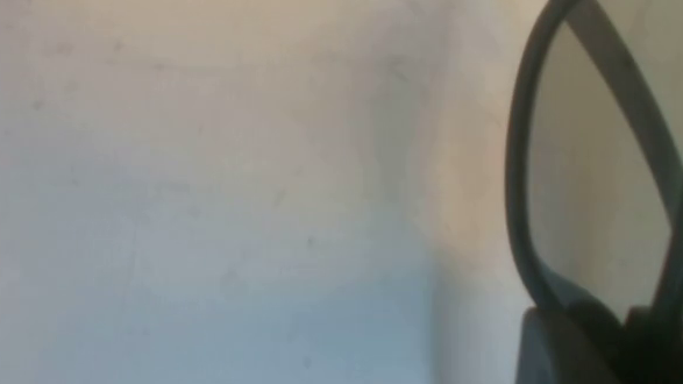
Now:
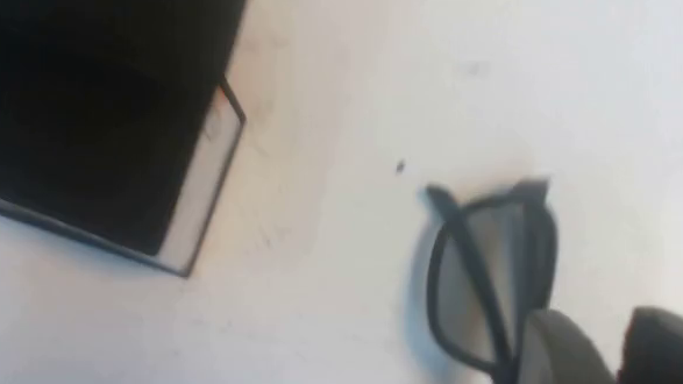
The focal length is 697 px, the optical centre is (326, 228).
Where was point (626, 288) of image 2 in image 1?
out of view
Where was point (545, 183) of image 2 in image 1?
out of view
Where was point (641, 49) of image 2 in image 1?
out of view
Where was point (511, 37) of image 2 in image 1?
out of view
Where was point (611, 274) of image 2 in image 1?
out of view
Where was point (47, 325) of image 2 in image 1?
out of view
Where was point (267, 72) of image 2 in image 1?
out of view
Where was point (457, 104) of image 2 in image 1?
out of view
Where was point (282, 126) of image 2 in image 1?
out of view
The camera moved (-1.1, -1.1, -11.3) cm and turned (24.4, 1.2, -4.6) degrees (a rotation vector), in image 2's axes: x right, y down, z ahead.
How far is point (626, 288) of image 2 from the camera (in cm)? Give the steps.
In image 1: out of view, so can't triangulate
Estimated depth ≈ 26.8 cm
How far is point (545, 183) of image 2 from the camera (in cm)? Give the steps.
In image 1: out of view, so can't triangulate
Estimated depth ≈ 27.7 cm
